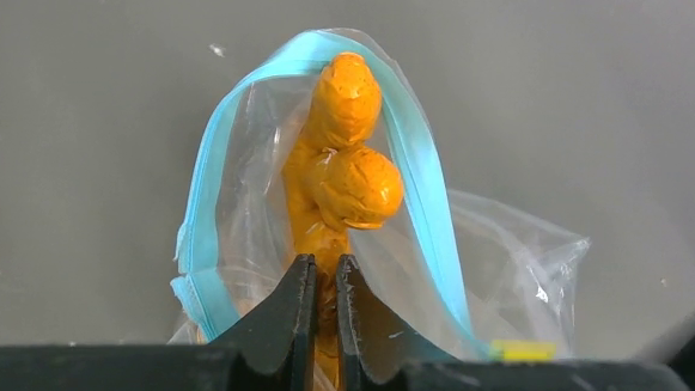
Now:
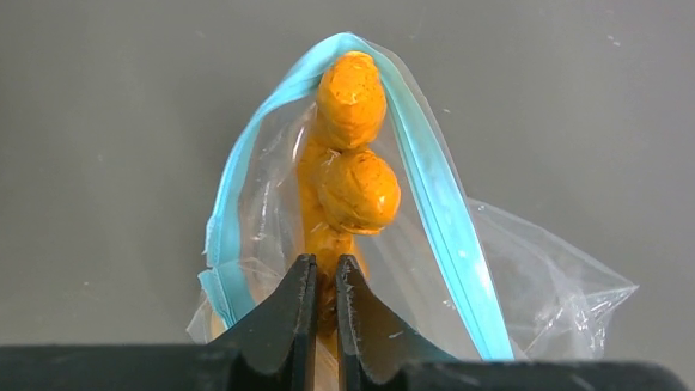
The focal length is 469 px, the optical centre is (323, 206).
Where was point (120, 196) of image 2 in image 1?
[23, 176]
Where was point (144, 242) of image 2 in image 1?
[55, 222]
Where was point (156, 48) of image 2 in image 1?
[47, 15]
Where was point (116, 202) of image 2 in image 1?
[19, 183]
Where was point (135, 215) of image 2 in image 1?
[43, 195]
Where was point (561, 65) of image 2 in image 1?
[469, 9]
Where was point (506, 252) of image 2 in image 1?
hidden
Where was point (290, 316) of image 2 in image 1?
on the gripper
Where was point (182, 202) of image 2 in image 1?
[94, 176]
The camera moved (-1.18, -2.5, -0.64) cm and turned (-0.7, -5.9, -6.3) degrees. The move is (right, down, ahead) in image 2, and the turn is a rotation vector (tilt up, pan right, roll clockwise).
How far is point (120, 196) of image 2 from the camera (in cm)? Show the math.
Same point in image 1: (23, 176)
Lens distortion: small
Corrected for the turn = (23, 176) rotated by (0.7, 5.9, 6.3) degrees = (92, 144)
Disparity in y = 144 - 196 = -52 px
Pixels from centre = 144 - 206 = -62 px
Depth = (focal length * move down - pixels from centre * move ahead) / disparity = (469 * (-2.5) - (-62) * (-0.64)) / (-52) = (-1172.5 - 39.68) / (-52) = -1212.18 / (-52) = 23.3 cm
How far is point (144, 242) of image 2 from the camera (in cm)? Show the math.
Same point in image 1: (55, 222)
Lens distortion: small
Corrected for the turn = (55, 222) rotated by (0.7, 5.9, 6.3) degrees = (116, 190)
Disparity in y = 190 - 242 = -52 px
Pixels from centre = 190 - 206 = -16 px
Depth = (focal length * move down - pixels from centre * move ahead) / disparity = (469 * (-2.5) - (-16) * (-0.64)) / (-52) = (-1172.5 - 10.24) / (-52) = -1182.74 / (-52) = 22.7 cm
